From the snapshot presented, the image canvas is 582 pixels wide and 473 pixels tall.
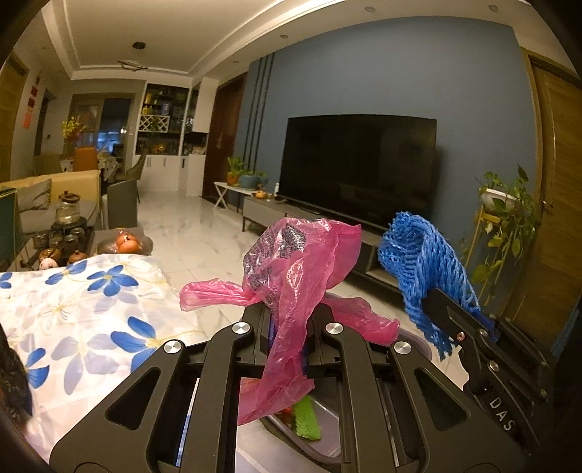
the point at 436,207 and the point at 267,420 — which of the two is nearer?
the point at 267,420

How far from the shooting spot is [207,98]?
11.655ft

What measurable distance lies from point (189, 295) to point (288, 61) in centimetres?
293.7

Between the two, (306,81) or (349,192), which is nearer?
(349,192)

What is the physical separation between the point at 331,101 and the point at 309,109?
0.938 ft

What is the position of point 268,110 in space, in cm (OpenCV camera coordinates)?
(-24.9, -152.5, 248.5)

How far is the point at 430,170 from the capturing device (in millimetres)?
1157

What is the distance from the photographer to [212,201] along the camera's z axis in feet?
11.850

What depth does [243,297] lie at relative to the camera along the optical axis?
0.106 metres

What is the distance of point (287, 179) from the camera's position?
2.130m

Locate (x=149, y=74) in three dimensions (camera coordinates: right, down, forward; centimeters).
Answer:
(-283.9, -322.6, 296.4)

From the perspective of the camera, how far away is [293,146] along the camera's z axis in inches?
79.35

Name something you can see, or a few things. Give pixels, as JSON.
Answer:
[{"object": "bench", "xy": [84, 306]}]

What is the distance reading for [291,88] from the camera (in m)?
2.154

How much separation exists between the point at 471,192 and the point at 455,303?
1.514m

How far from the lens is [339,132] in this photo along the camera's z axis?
5.374 ft

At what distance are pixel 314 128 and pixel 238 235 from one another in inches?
50.16

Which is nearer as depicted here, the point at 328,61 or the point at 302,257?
the point at 302,257
